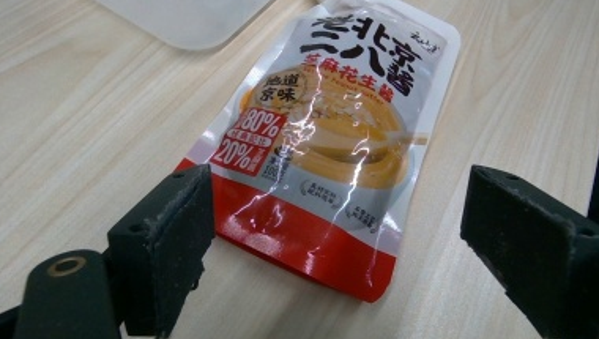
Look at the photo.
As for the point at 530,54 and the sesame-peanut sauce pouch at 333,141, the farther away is the point at 530,54.
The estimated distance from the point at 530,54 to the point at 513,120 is 2.3 in.
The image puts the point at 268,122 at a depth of 5.6 in.
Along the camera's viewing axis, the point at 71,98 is 6.2 in out.
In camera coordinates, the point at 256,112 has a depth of 5.8 in.
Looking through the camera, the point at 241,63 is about 6.9 in away.
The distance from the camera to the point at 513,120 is 7.0 in.
